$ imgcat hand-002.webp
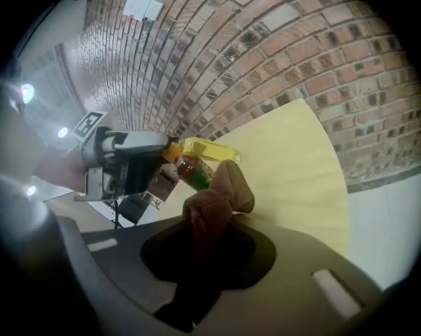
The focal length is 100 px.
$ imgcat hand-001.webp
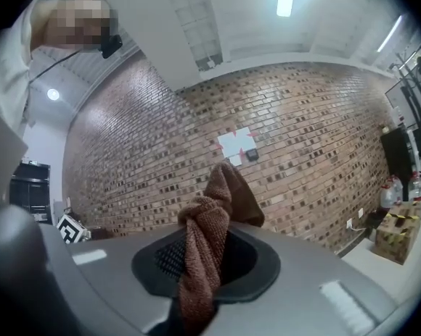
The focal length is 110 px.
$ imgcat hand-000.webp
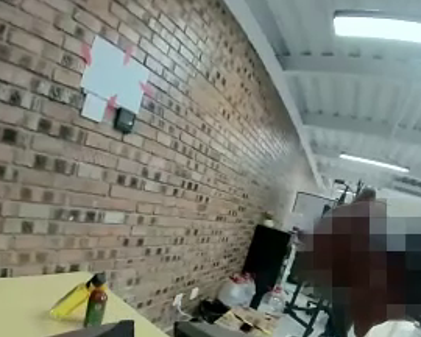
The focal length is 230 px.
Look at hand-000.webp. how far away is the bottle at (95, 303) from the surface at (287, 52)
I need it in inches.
Straight line: 112.9in.

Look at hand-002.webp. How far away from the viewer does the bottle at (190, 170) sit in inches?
6.4in.

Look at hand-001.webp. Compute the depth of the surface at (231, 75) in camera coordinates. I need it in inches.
Its depth is about 42.2in.

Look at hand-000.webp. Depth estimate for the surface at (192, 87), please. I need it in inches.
Roughly 52.4in.

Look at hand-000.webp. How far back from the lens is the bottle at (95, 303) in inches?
Somewhere near 20.2in.

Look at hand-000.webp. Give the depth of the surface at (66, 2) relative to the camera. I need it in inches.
26.1in.

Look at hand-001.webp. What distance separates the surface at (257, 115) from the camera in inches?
The camera is 37.3in from the surface at (257, 115).

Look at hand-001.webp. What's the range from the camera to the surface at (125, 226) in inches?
Depth: 44.1in.

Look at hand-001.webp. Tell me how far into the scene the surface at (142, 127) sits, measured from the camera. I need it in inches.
About 49.1in.

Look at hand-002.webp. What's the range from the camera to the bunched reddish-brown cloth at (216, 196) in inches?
Roughly 3.6in.

